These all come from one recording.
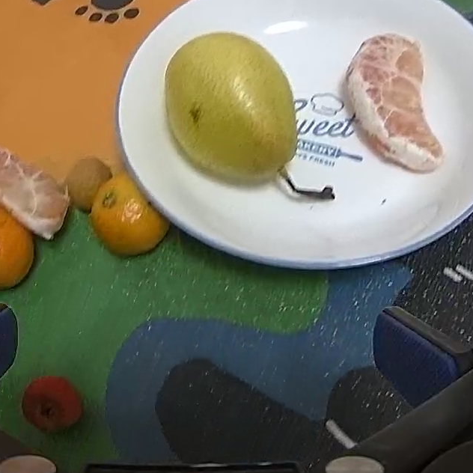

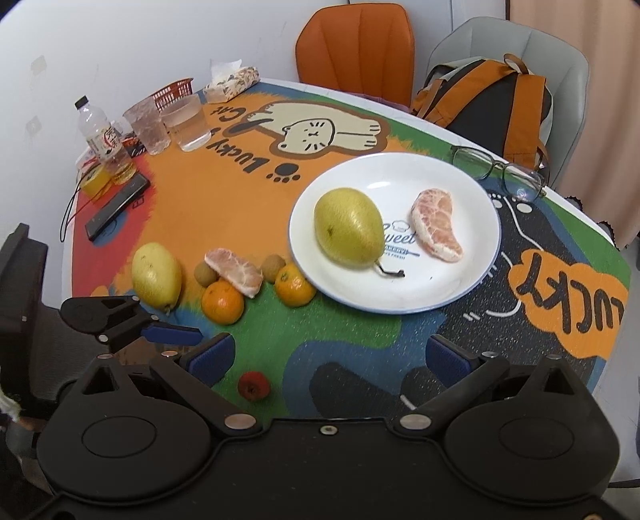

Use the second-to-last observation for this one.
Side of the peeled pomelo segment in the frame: right.
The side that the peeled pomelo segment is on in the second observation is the right.
